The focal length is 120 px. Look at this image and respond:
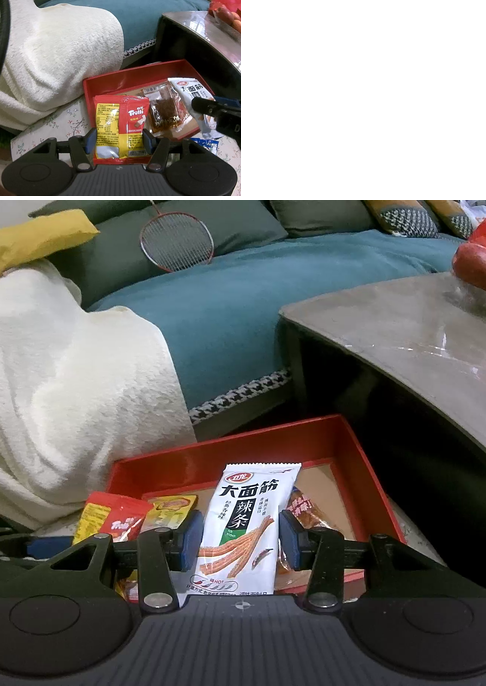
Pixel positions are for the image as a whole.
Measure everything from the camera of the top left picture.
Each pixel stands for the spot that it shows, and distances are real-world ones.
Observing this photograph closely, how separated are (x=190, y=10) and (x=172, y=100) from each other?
1.493 ft

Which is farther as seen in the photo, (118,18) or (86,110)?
(86,110)

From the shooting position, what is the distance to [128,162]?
0.431 ft

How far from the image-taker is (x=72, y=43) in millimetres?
194

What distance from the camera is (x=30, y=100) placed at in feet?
0.58

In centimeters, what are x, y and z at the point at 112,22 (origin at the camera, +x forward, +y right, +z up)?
(22.2, -1.6, 16.3)

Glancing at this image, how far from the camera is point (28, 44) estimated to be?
0.567 feet

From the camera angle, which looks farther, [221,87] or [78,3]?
[78,3]

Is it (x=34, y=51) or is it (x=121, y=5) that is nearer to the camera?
(x=34, y=51)

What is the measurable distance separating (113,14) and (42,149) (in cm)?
28.3

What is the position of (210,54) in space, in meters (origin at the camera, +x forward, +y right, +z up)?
(0.225, 0.226, 0.111)

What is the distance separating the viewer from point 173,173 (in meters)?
0.05

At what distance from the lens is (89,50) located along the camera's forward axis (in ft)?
0.69

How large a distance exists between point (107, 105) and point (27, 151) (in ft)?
0.85

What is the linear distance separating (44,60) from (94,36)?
105 mm

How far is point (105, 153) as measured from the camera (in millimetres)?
135

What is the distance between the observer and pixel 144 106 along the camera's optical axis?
0.16 metres
